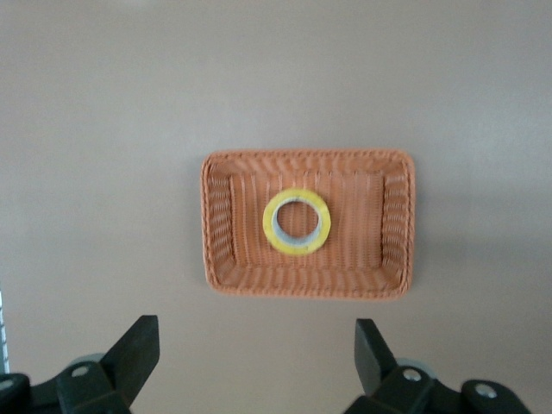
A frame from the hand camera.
**To fill a windowsill from end to end, which would you need a smaller number of, the tape or the brown basket at (363,262)?**
the brown basket

**To fill a windowsill from end to end, which would you need a smaller number of, the brown basket at (363,262) or the tape?**
the brown basket

